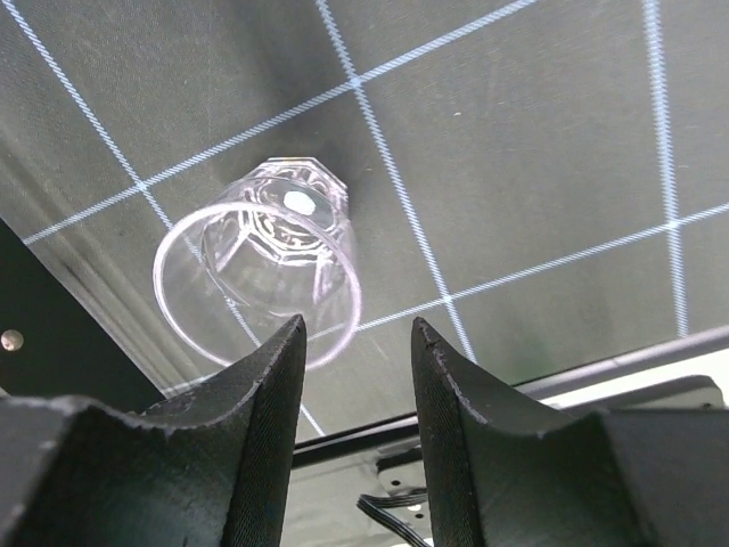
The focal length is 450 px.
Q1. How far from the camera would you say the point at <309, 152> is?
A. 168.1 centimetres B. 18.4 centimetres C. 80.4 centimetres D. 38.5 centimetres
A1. B

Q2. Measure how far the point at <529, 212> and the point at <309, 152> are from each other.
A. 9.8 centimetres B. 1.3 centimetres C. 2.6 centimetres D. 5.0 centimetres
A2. A

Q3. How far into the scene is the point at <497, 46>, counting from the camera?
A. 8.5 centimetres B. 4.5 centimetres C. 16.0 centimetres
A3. C

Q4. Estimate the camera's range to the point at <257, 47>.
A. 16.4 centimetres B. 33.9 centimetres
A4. A

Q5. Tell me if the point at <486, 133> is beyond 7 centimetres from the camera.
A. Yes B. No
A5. A

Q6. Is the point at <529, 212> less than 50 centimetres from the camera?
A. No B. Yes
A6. B

